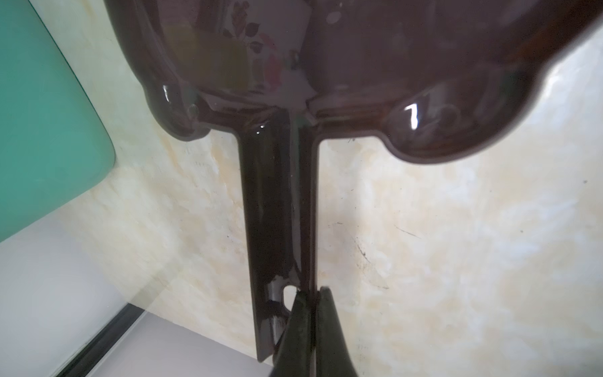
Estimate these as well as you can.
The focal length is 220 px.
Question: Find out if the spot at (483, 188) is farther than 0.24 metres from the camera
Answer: no

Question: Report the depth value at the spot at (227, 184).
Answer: The depth is 18.8 centimetres.

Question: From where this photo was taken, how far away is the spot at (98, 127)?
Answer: I'd estimate 20.3 centimetres.

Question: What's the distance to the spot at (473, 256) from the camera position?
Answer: I'd say 13.7 centimetres.

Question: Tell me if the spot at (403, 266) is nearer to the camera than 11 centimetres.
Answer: no

